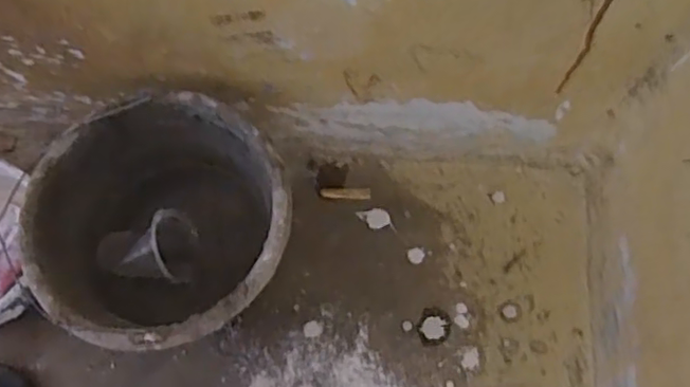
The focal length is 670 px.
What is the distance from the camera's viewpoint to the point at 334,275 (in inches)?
30.64

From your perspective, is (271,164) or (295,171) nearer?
(271,164)

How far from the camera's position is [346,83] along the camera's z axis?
67.3 centimetres

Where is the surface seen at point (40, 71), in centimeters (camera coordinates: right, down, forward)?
(-32.0, -12.8, 69.9)

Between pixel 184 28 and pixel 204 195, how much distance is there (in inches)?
9.29

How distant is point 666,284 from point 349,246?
34.4 cm

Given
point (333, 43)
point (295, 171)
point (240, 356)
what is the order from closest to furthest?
point (333, 43) < point (240, 356) < point (295, 171)

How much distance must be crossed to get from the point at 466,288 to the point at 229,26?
1.281 ft

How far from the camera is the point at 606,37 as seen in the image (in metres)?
0.569

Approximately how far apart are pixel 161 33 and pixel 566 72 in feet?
1.246

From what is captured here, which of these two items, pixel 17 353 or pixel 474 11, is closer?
pixel 474 11

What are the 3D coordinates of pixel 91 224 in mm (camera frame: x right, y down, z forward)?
(-291, 36, 765)

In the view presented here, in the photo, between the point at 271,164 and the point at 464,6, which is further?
the point at 271,164

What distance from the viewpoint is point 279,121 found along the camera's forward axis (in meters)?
0.761

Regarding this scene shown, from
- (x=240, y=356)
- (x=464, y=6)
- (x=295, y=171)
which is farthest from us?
(x=295, y=171)

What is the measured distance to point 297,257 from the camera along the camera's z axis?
786 millimetres

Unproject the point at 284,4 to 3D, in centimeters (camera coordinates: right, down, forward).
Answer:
(-5.1, -15.8, 55.7)

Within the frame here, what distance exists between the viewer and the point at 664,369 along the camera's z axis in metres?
0.553

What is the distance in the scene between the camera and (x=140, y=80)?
70.1 centimetres

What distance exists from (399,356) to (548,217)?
25.6 cm

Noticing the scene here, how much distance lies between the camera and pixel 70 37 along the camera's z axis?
630 mm

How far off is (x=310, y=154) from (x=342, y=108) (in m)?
0.118

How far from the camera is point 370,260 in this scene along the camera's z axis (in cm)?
77.9
